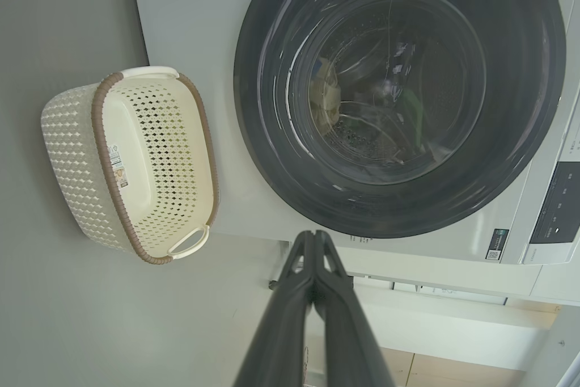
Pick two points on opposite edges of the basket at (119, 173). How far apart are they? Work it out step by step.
Actual size ~ 23.4 cm
Opposite edges: (61, 191), (210, 147)
Size in the image = sqrt((210 - 61)**2 + (191 - 147)**2) = 155 px
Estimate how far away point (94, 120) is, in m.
0.292
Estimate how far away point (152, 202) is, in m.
0.545
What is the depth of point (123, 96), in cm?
44.6
